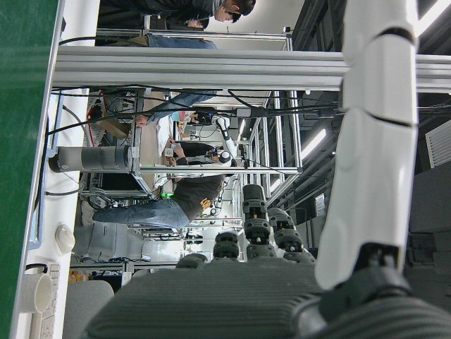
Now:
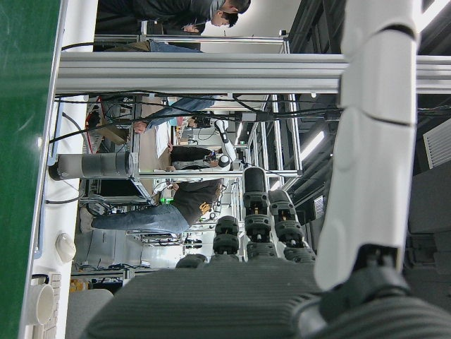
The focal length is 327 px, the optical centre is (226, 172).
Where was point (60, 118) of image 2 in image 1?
[60, 111]
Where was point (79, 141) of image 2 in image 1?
[80, 134]
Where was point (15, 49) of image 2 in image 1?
[12, 42]
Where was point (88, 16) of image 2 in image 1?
[90, 10]
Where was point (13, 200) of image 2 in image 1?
[8, 188]
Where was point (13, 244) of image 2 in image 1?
[7, 230]
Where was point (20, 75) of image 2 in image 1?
[17, 67]
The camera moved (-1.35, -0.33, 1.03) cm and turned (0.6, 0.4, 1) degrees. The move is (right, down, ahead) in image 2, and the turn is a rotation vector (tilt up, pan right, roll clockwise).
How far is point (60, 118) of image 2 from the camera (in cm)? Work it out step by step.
Same point in image 1: (60, 111)
Lens distortion: small
With the camera's turn undone = (60, 111) rotated by (-0.6, -0.4, -1) degrees = (56, 117)
Shift in x = 56 − 60 = -4 px, too small to triangulate
Depth ≈ 77.8 cm
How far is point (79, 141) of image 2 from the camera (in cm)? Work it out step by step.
Same point in image 1: (80, 134)
Lens distortion: small
With the camera's turn undone = (80, 134) rotated by (-0.6, -0.4, -1) degrees = (77, 140)
Shift in x = 77 − 79 = -2 px, too small to triangulate
Depth ≈ 108.7 cm
